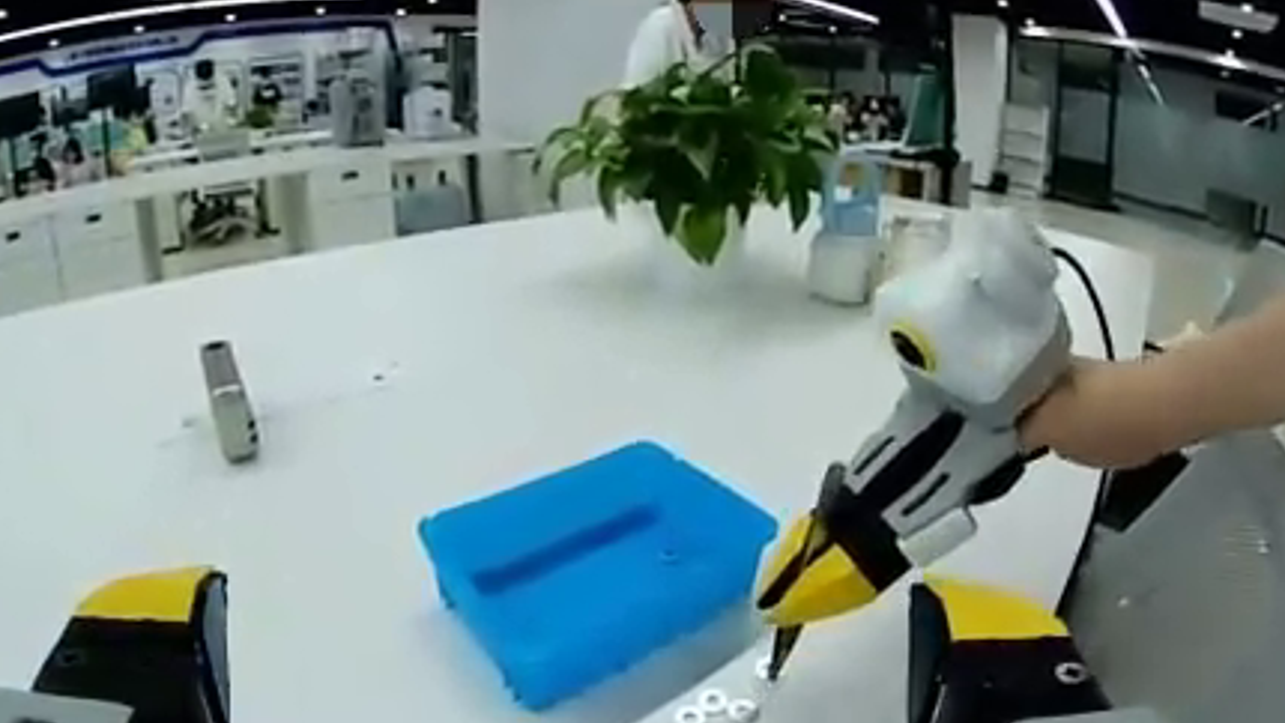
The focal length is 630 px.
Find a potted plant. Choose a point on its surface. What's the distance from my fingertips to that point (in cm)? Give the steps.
Where the fingertips would meet: at (594, 573), depth ≈ 11.6 cm
Potted plant: at (709, 144), depth ≈ 70.5 cm
Ahead = object depth - fingertip depth = 70.5 - 11.6 = 58.9 cm
Right of the fingertips ≈ 14.9 cm
Down from the fingertips ≈ -21.2 cm
Straight-line distance = sqrt(ahead^2 + right^2 + down^2) = sqrt(58.9^2 + 14.9^2 + (-21.2)^2) = 64.3 cm
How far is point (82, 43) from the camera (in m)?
4.128
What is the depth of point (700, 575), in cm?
28.8
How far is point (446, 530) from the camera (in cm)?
32.5
